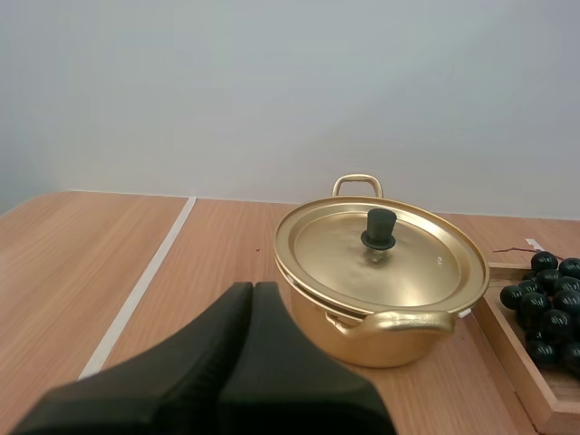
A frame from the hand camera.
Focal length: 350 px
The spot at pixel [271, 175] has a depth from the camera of 0.487 metres.
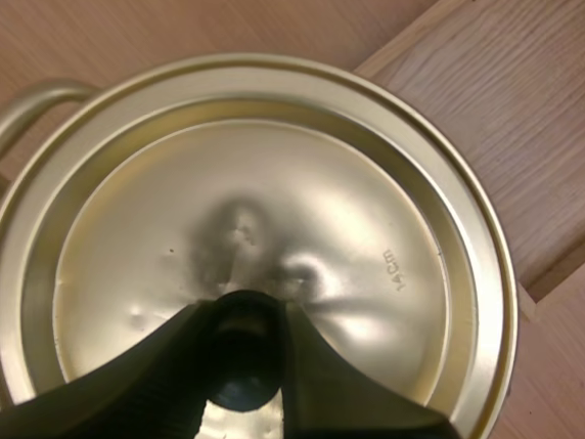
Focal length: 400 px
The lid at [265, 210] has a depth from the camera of 0.146 metres.
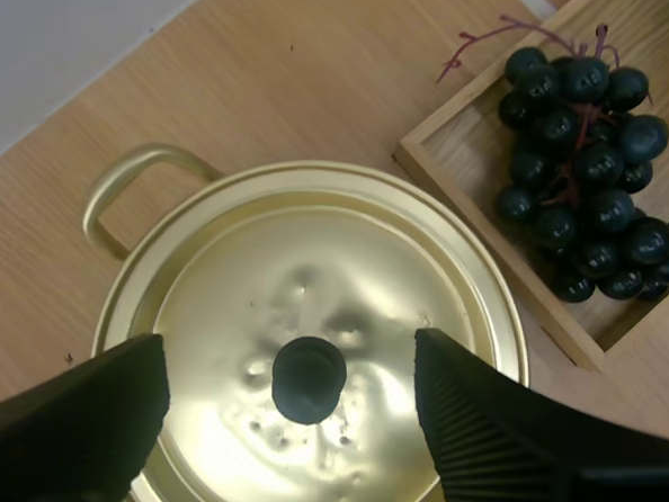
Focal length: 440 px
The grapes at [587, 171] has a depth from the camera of 0.198 metres.
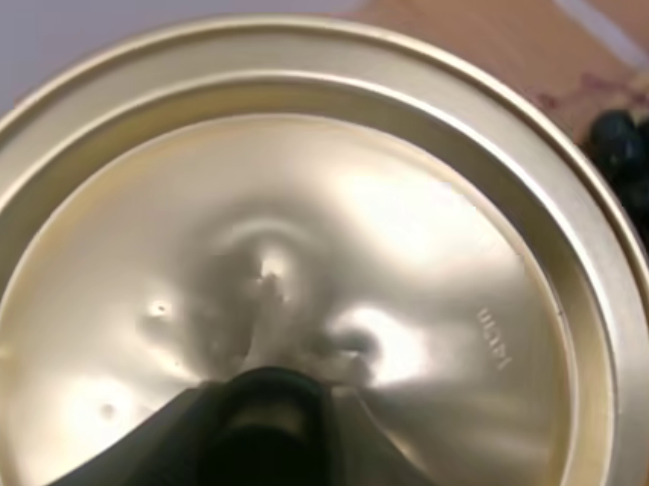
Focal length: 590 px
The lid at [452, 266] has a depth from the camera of 0.156 metres.
